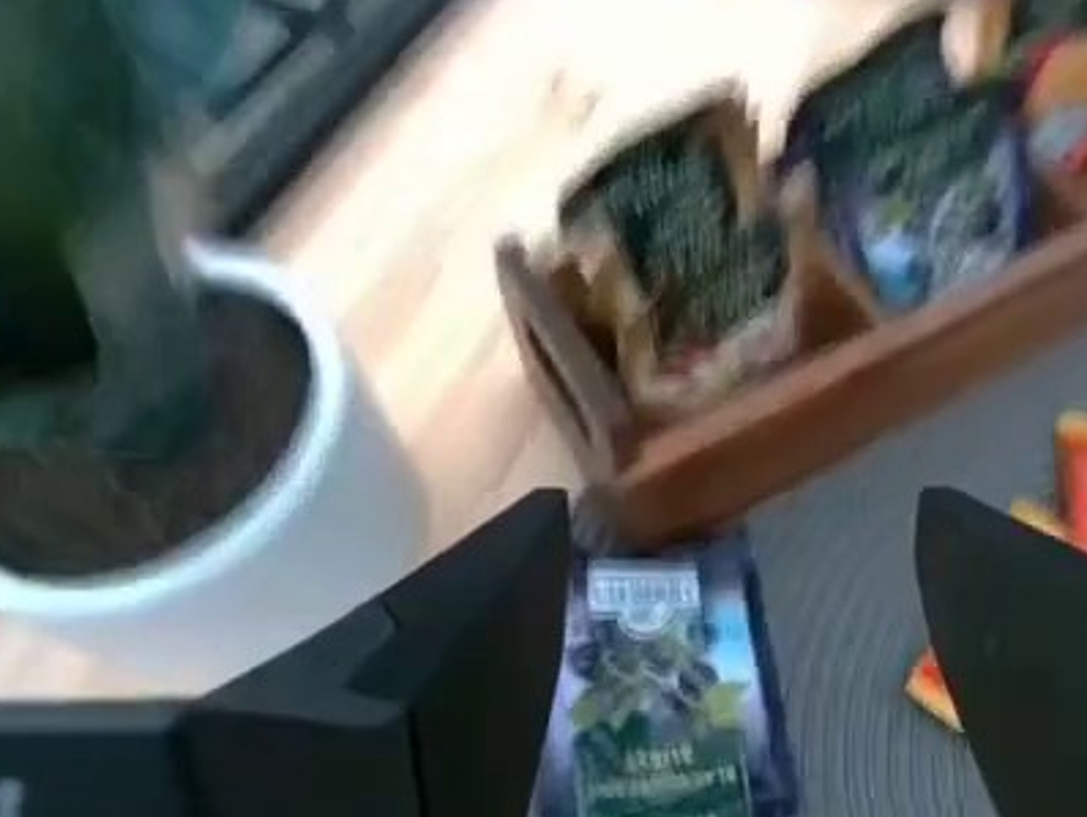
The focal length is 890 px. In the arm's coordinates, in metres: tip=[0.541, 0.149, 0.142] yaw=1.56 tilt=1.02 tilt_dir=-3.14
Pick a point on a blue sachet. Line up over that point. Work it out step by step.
Blue sachet: pixel (659, 695)
Going straight down, the gripper lands at: (727, 795)
Error right in the picture ≈ -0.016 m
Error up in the picture ≈ 0.023 m
Picture right, in the arm's axes = (cos(yaw), sin(yaw)) = (cos(1.56), sin(1.56)) = (0.011, 1.000)
Picture up, in the arm's axes = (-sin(yaw), cos(yaw)) = (-1.000, 0.011)
Move = error right × picture right + error up × picture up = -0.016 × (0.011, 1.000) + 0.023 × (-1.000, 0.011) = (-0.023, -0.016) m
Target = tip + move = (0.541, 0.149) + (-0.023, -0.016) = (0.518, 0.133) m
Distance to move = √((-0.023)² + (-0.016)²) = 0.028 m
Lined up before moving (within 0.02 m)? 0.028 ≥ 0.02, so no
